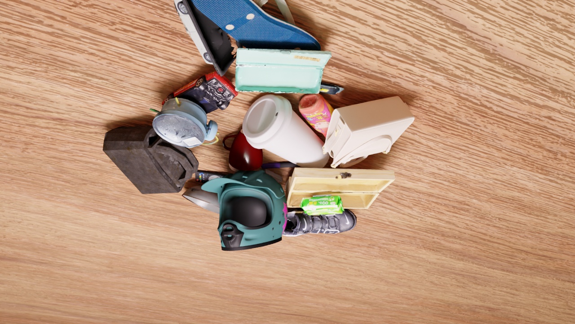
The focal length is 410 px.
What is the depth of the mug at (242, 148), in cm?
104.0
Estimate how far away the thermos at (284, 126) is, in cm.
98.9
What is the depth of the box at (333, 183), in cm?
110.7
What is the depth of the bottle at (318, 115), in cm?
98.1
